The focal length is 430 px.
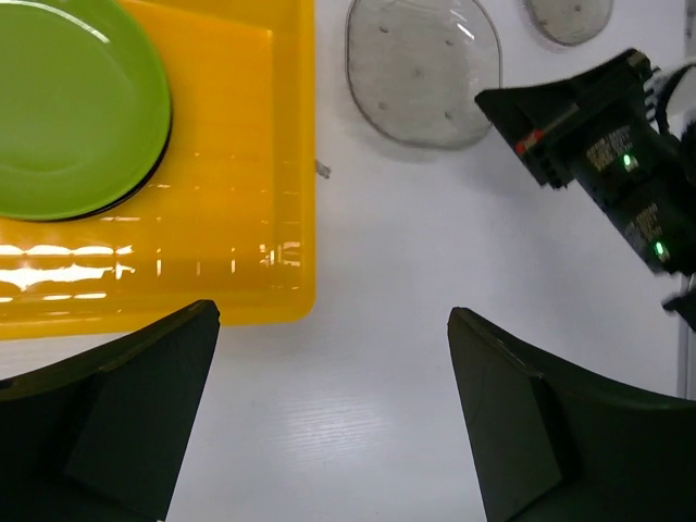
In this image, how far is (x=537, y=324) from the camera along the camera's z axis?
48.5 centimetres

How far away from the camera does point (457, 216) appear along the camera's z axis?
1.423 ft

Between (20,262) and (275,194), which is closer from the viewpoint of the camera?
(20,262)

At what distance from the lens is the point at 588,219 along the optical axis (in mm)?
518

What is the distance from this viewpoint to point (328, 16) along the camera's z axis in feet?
1.22

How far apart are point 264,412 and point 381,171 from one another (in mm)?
236

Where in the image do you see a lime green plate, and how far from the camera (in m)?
(76, 109), 0.269 m

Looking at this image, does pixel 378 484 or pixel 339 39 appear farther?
pixel 378 484

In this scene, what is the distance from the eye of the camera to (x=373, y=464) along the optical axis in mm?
401

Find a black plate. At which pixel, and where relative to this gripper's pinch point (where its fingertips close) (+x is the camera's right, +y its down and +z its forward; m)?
(164, 151), offset (-0.119, -0.094, 0.140)

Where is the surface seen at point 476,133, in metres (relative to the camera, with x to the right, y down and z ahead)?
(0.130, -0.133, 0.429)

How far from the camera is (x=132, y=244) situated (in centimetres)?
30.9

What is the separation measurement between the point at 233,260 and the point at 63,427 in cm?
27.3

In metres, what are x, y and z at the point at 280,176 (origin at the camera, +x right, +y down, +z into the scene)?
(-0.054, -0.070, 0.339)

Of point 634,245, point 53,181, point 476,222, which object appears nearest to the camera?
point 53,181

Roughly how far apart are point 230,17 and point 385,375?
33.1 cm

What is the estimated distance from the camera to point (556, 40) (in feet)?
1.58

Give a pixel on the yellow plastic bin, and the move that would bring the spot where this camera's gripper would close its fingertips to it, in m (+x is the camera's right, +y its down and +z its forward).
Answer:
[287,196], offset (-0.040, -0.069, 0.176)

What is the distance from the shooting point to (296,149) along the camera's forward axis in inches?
12.14

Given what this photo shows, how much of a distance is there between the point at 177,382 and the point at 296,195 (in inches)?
8.24
